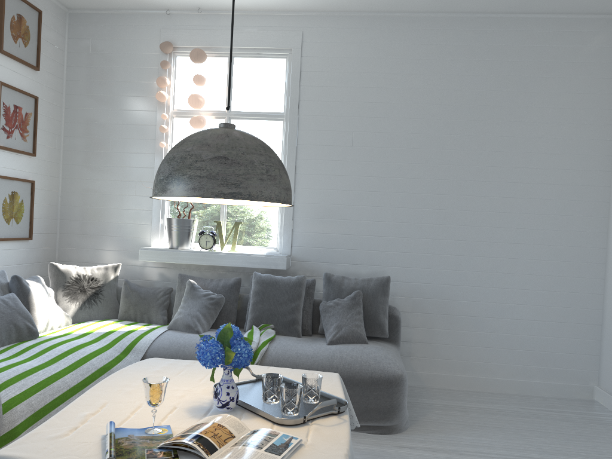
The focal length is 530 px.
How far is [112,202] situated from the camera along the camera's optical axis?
5.59 meters

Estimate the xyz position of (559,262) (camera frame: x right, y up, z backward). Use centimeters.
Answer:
(245, -22, -514)

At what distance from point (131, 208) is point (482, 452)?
13.2 ft

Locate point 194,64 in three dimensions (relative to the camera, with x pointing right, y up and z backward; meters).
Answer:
(-1.17, 1.83, -5.55)

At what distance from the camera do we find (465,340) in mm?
5237

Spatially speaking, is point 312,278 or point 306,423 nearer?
point 306,423

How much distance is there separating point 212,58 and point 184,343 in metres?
3.00

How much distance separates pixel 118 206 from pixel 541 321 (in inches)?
175

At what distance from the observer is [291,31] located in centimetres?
536

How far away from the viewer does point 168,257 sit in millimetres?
5237

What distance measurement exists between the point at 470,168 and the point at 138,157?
339 cm

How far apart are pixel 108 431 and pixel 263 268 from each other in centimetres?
333

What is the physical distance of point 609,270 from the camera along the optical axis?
5.01 meters

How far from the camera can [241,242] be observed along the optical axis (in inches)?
218

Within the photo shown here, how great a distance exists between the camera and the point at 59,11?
547 centimetres

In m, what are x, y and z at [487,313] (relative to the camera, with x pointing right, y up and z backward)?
(1.78, -0.73, -5.21)

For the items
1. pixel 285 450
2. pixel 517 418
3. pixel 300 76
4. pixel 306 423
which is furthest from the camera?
pixel 300 76

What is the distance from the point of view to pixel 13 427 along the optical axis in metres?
2.77

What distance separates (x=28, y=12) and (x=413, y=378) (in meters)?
5.08

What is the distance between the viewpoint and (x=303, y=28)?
5.36m

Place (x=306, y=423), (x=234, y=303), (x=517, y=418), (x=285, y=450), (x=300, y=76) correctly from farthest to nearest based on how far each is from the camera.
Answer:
(x=300, y=76) → (x=234, y=303) → (x=517, y=418) → (x=306, y=423) → (x=285, y=450)

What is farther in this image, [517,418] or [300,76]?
[300,76]

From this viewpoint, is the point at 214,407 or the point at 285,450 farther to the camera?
the point at 214,407
